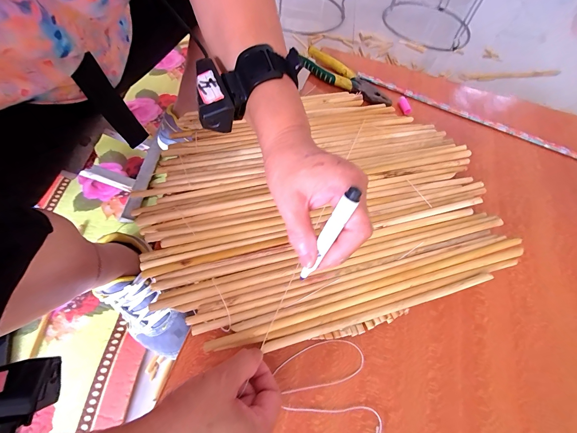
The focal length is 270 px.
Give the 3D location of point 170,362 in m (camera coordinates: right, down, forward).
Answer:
(-0.198, 0.245, 0.447)

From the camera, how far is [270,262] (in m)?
0.288

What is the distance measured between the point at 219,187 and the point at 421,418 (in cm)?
31.8

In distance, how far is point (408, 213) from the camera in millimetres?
334

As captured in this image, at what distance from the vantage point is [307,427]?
23.9 centimetres

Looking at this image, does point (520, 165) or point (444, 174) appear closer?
point (444, 174)

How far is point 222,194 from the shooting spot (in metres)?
0.328

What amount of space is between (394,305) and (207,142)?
30.0cm

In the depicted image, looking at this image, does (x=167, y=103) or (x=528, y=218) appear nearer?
(x=528, y=218)

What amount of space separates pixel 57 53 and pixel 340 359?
37.1 centimetres

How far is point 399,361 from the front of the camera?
0.270m

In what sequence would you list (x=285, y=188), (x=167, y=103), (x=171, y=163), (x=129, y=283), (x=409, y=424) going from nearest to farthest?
1. (x=285, y=188)
2. (x=409, y=424)
3. (x=171, y=163)
4. (x=129, y=283)
5. (x=167, y=103)

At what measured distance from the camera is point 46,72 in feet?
0.756

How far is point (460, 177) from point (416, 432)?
31.4 cm

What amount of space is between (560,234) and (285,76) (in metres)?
0.420

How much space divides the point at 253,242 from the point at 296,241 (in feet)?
0.327

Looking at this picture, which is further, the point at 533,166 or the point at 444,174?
the point at 533,166

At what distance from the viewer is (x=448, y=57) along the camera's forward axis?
103.9 cm

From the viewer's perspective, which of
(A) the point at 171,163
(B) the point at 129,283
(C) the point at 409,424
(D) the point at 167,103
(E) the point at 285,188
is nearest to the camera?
(E) the point at 285,188

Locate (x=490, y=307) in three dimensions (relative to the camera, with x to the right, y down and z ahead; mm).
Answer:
(233, 105, 307)

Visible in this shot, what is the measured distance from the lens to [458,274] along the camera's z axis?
11.41 inches

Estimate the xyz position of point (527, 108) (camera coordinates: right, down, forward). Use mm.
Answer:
(461, -209, 514)

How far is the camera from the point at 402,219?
32.9 cm
